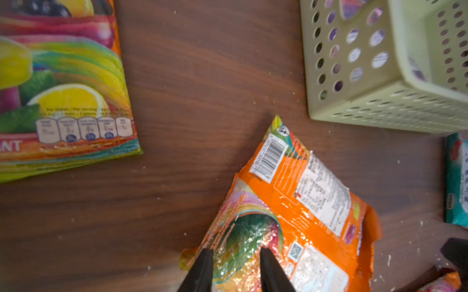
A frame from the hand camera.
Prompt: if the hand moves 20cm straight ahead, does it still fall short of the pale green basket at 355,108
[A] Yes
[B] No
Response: B

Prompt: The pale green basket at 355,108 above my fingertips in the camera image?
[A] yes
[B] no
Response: A

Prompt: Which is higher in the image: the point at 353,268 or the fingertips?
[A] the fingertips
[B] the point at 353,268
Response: A

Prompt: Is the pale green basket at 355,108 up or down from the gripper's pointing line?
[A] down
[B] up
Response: B

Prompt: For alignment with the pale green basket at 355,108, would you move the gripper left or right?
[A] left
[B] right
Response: B

